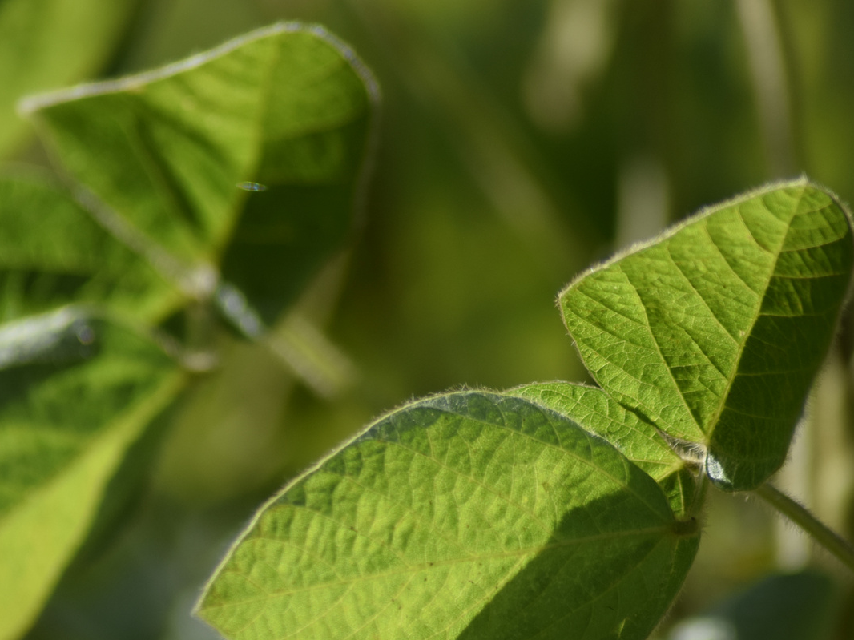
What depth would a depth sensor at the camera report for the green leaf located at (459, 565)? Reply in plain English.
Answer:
The camera is 0.219 m from the green leaf located at (459, 565).
